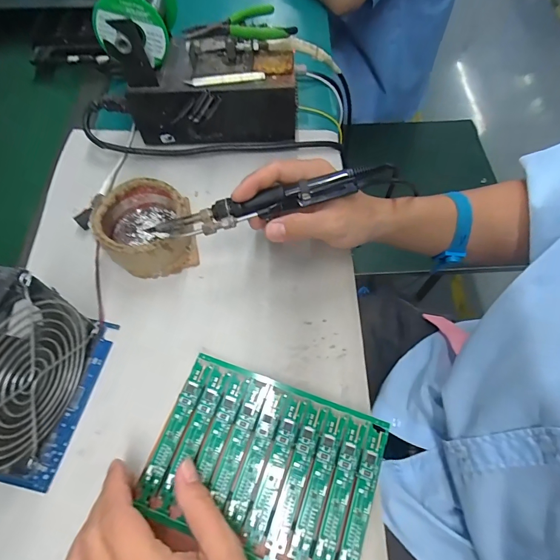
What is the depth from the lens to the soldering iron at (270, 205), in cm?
32.0
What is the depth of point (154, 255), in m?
0.34
